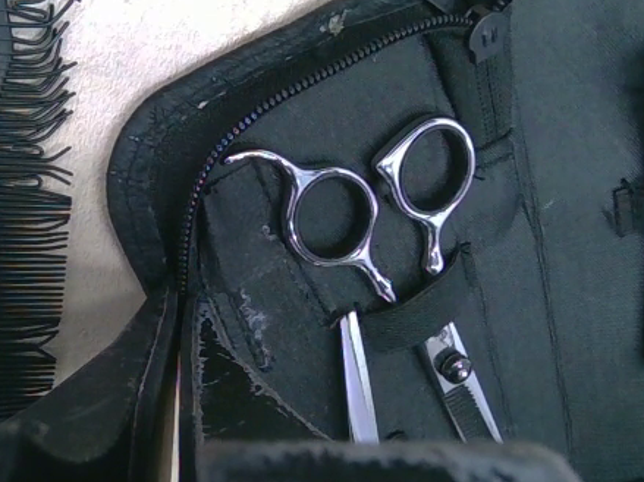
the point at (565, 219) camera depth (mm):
187
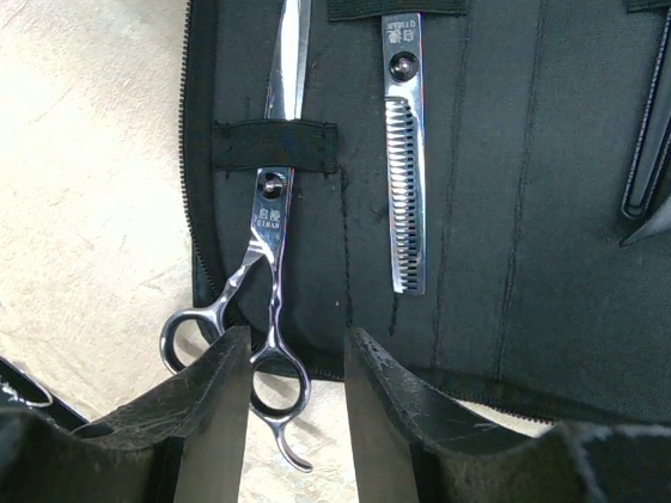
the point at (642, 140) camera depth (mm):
144
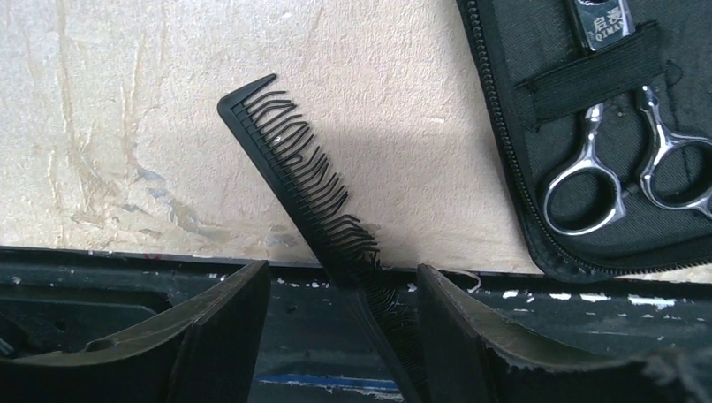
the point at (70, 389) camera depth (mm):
47
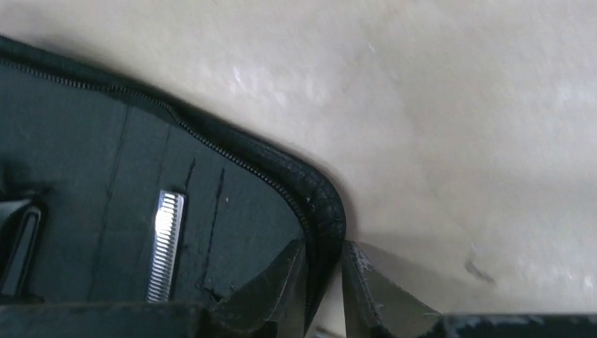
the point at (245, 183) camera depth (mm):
157
